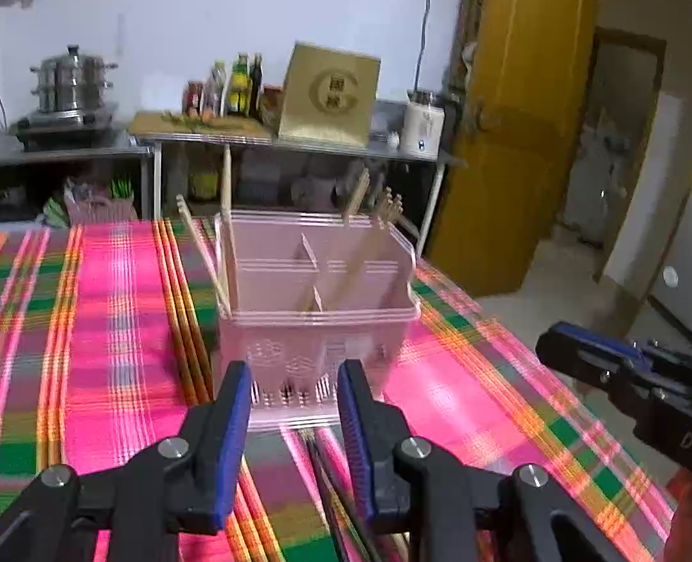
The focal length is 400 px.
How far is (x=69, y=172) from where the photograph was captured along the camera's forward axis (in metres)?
1.009

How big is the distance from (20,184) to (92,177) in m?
0.299

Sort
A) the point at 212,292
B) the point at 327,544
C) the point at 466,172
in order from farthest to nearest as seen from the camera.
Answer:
the point at 466,172, the point at 212,292, the point at 327,544

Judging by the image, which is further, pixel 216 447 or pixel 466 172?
pixel 466 172

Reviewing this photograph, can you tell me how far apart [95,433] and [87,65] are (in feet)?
3.869

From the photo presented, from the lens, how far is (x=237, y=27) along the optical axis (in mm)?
1251

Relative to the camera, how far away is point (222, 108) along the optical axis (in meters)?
1.373

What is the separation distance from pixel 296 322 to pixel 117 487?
0.625 ft

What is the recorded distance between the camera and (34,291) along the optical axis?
0.349 meters

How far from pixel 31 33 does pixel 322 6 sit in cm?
117.1

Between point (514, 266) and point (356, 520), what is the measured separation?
6.774ft

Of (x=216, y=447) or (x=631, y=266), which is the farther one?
(x=631, y=266)

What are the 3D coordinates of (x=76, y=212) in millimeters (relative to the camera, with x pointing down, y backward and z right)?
(-206, -976, -801)

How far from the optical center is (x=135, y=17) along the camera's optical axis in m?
1.070

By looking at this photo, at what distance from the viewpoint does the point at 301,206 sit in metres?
1.589

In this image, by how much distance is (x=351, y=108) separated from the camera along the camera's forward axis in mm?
1166

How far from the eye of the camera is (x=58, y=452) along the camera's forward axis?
215 mm

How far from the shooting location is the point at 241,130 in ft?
3.729

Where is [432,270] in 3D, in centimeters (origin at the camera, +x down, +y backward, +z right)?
(-1.6, -60.0, 13.3)

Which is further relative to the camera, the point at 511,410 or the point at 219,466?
the point at 511,410

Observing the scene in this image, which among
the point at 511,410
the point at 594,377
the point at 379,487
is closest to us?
the point at 379,487

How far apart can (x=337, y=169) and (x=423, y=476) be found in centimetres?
161.4

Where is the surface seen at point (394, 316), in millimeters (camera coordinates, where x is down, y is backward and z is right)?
(25, -277, 34)
